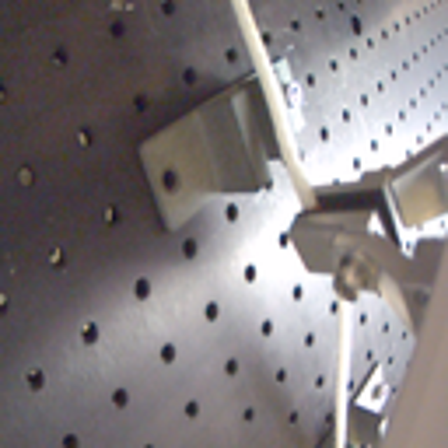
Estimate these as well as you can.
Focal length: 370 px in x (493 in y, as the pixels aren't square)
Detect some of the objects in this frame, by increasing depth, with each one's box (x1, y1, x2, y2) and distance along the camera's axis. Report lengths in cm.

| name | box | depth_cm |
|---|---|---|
| metal bracket | [140, 60, 301, 231] | 14.3 |
| metal bracket | [318, 364, 392, 448] | 21.5 |

